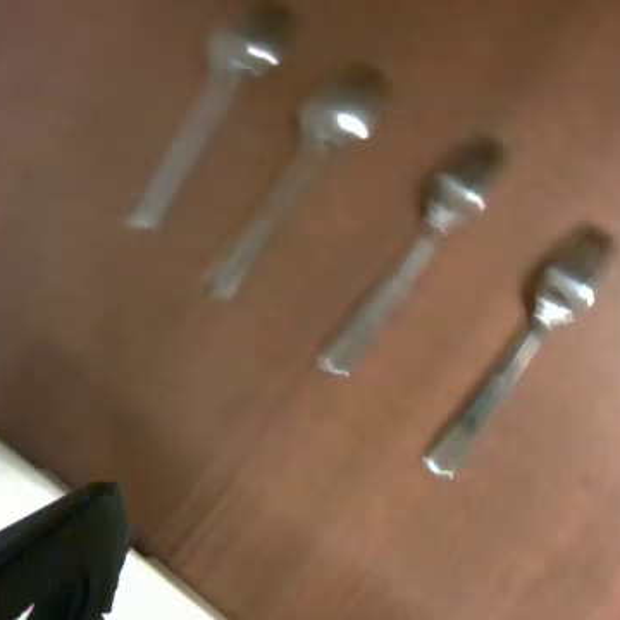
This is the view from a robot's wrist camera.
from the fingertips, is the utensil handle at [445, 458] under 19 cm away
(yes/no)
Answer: No
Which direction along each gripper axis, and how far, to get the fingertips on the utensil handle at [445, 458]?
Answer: 3.6 cm right, then 16.8 cm down, then 21.8 cm forward
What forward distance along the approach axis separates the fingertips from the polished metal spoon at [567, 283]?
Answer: 26.0 cm
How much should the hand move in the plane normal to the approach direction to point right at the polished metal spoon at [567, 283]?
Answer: 11.3 cm right, then 6.3 cm down
